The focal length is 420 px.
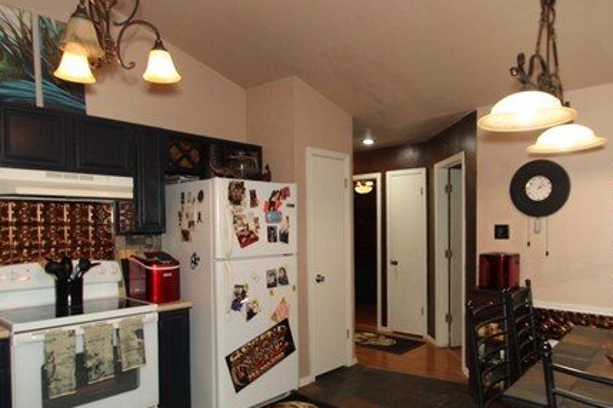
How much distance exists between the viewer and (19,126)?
272cm

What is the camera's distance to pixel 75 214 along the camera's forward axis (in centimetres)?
313

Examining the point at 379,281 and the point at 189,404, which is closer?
the point at 189,404

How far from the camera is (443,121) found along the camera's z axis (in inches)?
160

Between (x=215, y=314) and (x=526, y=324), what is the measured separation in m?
1.99

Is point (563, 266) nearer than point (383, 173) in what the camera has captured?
Yes

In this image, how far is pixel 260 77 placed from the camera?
3.82m

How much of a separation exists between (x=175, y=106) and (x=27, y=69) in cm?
96

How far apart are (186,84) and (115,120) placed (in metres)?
0.79

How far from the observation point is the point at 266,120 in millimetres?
3890

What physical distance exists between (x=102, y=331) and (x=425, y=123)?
3211 millimetres

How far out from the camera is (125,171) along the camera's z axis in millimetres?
3108

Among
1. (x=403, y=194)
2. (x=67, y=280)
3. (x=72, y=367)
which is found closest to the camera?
(x=72, y=367)

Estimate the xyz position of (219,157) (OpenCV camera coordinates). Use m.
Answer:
(-0.69, -0.37, 3.60)

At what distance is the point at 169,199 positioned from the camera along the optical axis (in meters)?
3.37

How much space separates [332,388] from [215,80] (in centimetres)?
285

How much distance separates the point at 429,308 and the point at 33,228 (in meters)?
3.81

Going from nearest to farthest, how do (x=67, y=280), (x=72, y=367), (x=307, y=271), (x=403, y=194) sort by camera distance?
(x=72, y=367)
(x=67, y=280)
(x=307, y=271)
(x=403, y=194)

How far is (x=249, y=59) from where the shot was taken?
357 cm

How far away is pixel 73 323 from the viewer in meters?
2.51

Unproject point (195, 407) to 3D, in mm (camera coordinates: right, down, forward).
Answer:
(-784, 1468, 3078)

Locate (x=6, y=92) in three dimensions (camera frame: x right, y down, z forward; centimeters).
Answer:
(-184, -69, 292)
